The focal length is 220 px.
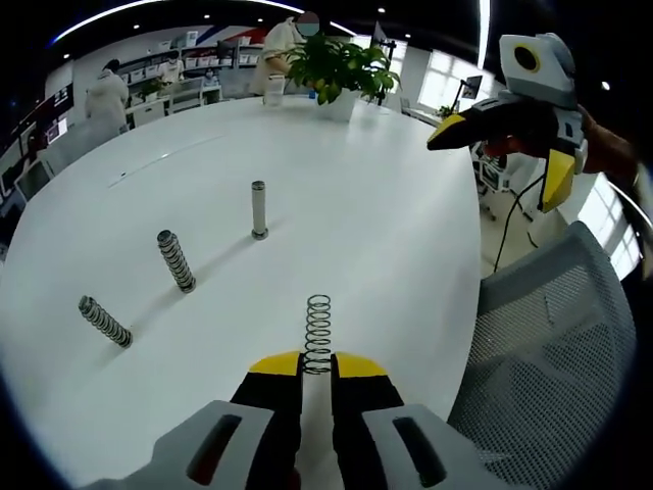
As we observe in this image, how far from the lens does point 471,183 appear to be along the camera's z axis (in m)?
0.486

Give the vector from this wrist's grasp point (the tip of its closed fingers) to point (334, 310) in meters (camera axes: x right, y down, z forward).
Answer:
(0.007, -0.014, 0.053)

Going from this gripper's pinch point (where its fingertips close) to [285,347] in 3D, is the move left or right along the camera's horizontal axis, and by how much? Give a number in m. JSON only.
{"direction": "left", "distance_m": 0.029}

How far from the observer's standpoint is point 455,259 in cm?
23.7

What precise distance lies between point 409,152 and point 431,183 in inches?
7.53

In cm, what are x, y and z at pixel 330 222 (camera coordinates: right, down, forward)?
(1.0, -3.7, 24.3)

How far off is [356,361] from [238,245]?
0.510 feet

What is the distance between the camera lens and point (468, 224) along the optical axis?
31.1 cm

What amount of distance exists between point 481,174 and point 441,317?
2.877 meters

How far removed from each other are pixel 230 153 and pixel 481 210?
122.05 inches

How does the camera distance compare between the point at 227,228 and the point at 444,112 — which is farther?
the point at 444,112

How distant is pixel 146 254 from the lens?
16.9 centimetres

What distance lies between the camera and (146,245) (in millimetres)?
177

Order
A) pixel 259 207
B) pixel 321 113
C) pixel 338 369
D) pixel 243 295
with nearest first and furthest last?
pixel 338 369 < pixel 243 295 < pixel 259 207 < pixel 321 113

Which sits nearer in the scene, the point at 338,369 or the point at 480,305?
the point at 338,369

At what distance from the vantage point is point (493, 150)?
0.471 feet

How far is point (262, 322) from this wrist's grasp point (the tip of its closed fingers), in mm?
60

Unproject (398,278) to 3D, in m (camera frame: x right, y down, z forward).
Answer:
(0.076, 0.023, 0.202)

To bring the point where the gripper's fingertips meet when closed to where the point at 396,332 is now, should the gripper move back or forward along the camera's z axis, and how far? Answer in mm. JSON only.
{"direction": "forward", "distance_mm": 46}

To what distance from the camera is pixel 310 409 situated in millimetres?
113

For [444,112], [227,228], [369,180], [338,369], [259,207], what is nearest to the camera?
[338,369]

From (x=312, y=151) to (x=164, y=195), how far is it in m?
0.281

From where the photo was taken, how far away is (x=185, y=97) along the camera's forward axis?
5.749 feet

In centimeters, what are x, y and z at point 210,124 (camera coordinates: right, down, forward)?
(-32.9, -38.9, 49.4)

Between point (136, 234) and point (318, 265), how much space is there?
218mm

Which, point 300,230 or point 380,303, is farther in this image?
point 300,230

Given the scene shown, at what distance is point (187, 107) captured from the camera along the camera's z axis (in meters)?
1.866
